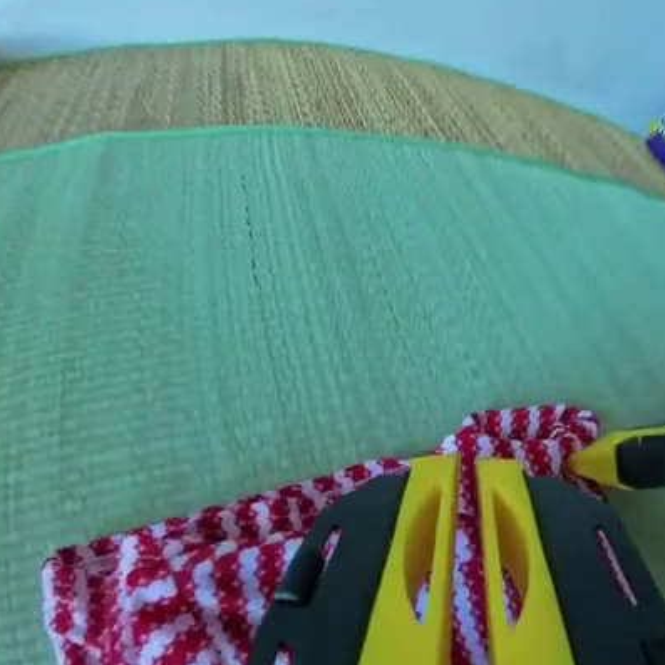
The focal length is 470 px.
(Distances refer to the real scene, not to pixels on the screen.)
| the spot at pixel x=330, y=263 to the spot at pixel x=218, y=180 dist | 12.9cm |
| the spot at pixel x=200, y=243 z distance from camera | 33.3cm |
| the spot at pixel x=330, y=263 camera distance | 33.6cm |
